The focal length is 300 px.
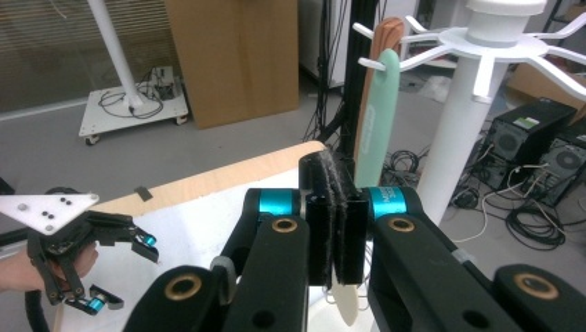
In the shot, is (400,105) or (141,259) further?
(400,105)

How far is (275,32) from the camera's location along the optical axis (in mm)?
1780

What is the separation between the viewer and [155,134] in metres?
1.940

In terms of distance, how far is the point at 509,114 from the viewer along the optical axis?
4.545 feet

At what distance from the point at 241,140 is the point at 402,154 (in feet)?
3.130

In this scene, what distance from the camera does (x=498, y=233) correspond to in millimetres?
1307

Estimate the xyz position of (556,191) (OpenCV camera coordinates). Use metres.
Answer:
(1.189, 0.120, 1.349)

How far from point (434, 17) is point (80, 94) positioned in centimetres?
295.4

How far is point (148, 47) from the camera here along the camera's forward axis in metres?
2.220

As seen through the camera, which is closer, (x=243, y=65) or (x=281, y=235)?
(x=281, y=235)

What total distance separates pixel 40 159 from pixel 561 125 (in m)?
2.782

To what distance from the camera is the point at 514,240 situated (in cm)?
127.9

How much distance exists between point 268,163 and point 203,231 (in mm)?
241

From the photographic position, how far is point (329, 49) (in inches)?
54.05

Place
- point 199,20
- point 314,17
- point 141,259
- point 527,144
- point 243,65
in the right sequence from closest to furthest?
point 141,259
point 527,144
point 199,20
point 243,65
point 314,17

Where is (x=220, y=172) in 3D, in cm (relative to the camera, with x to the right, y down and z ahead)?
(-17.5, 1.7, 72.1)

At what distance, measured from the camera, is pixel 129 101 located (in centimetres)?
205.6
